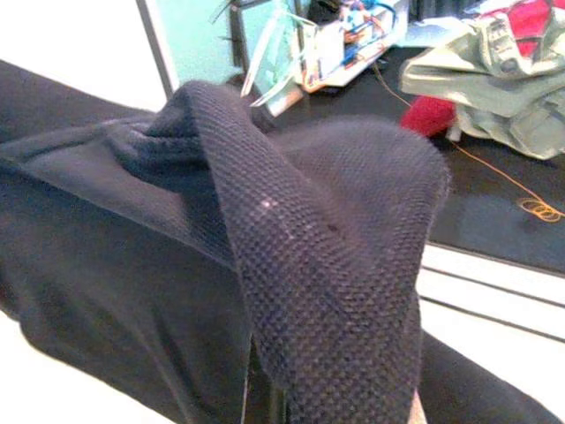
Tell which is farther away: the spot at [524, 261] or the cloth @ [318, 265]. spot at [524, 261]
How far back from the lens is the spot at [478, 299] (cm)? 104.0
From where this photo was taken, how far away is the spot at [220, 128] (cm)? 7.1
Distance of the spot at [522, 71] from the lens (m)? 0.492
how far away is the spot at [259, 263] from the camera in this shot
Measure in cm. 6.0
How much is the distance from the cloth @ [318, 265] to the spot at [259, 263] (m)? 0.010
